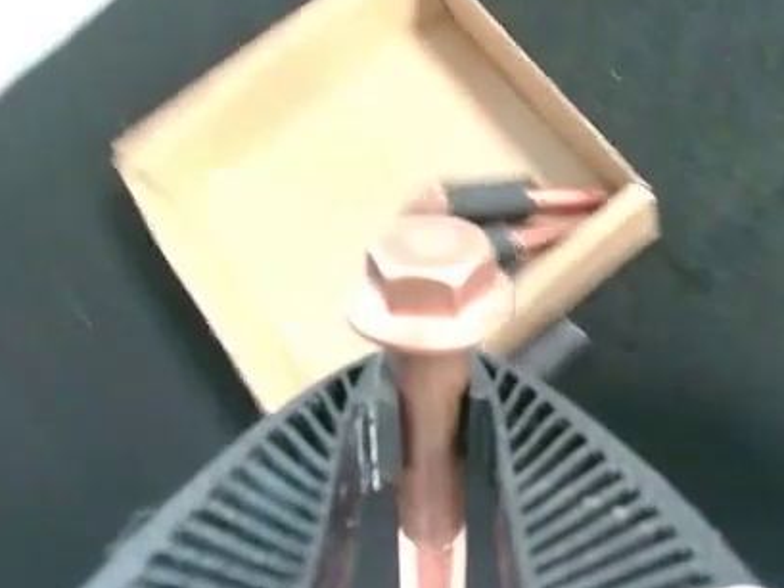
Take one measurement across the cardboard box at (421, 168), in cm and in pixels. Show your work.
True span: about 16.7 cm
Opposite edges: (207, 320), (548, 79)
Span in pixels = sqrt((548 - 207)^2 + (320 - 79)^2) = 418 px
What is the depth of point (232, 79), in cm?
38.1
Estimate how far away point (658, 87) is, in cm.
37.2
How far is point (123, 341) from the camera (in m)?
0.392
